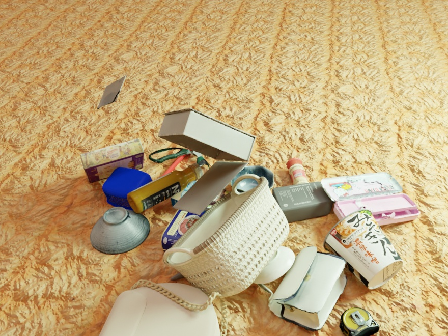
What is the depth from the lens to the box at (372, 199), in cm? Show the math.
Opposite edges: (333, 211), (414, 202)
Real size across the line of sight ≈ 18.9 cm
Apparent size = √((414 - 333)² + (211 - 202)²) = 81 px
Focal length ≈ 470 px
Distance = focal length × real size / apparent size = 470 × 18.9 / 81 = 109.7 cm
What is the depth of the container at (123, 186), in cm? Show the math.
Opposite edges: (137, 169), (112, 205)
Real size across the line of sight ≈ 10.8 cm
Apparent size = √((137 - 112)² + (205 - 169)²) = 44 px
Distance = focal length × real size / apparent size = 470 × 10.8 / 44 = 115.4 cm
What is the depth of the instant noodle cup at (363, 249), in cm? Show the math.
Opposite edges: (338, 221), (396, 274)
Real size across the line of sight ≈ 15.6 cm
Apparent size = √((396 - 338)² + (274 - 221)²) = 79 px
Distance = focal length × real size / apparent size = 470 × 15.6 / 79 = 92.8 cm
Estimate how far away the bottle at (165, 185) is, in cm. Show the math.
Opposite edges: (130, 206), (202, 168)
Real size across the line of sight ≈ 19.3 cm
Apparent size = √((202 - 130)² + (206 - 168)²) = 81 px
Distance = focal length × real size / apparent size = 470 × 19.3 / 81 = 112.0 cm
